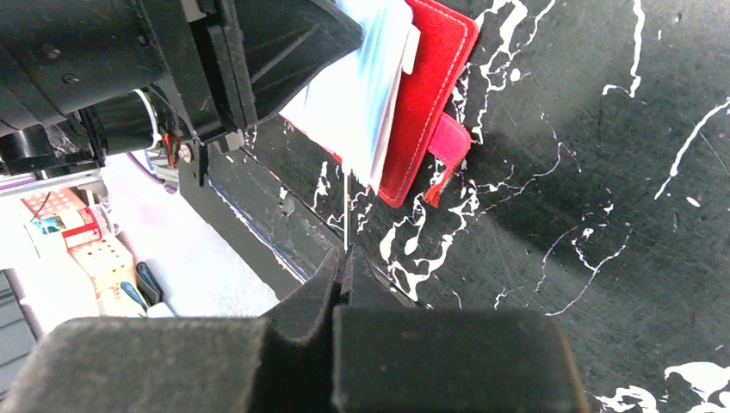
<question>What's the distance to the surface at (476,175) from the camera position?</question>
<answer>7.2 inches</answer>
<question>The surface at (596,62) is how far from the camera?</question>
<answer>5.4 inches</answer>
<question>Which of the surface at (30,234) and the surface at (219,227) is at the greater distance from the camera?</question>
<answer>The surface at (30,234)</answer>
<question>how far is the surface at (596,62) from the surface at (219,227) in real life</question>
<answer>14.4 inches</answer>
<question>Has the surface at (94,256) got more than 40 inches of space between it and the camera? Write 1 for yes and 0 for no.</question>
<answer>0</answer>
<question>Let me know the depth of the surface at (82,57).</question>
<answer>4.2 inches</answer>
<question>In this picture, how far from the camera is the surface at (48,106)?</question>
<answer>4.4 inches</answer>
